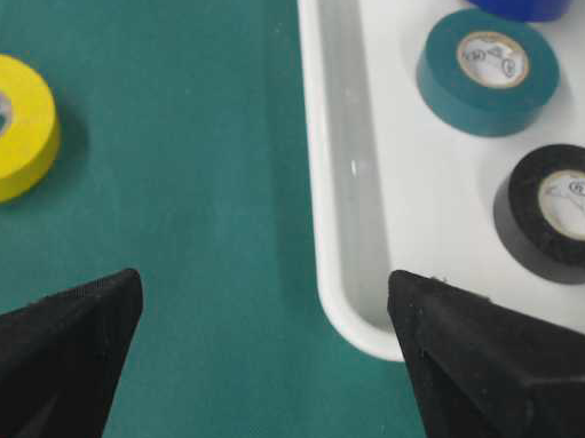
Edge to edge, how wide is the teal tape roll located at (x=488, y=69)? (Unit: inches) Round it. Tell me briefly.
Probably around 3 inches.
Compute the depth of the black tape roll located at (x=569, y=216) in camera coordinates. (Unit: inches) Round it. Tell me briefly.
Close to 14 inches.
